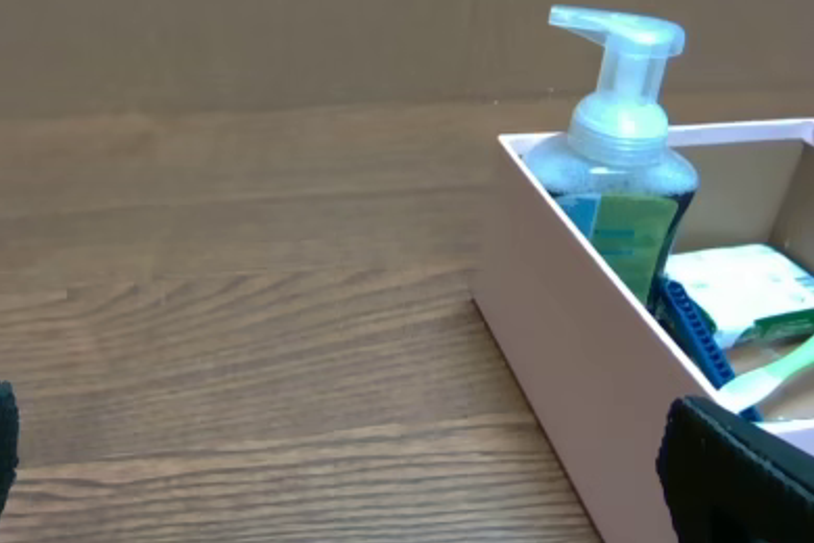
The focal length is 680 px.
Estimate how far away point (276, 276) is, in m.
0.404
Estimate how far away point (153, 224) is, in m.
0.452
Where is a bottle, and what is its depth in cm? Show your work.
Position in the image: (618, 180)
Edge pixels: (544, 141), (694, 168)
Size in pixels = sqrt((694 - 544)^2 + (168 - 141)^2) = 152 px
Real size: about 7.0 cm
Distance from the camera = focal length * real size / size in pixels = 680 * 7.0 / 152 = 31.3 cm
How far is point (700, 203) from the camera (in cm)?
37.9
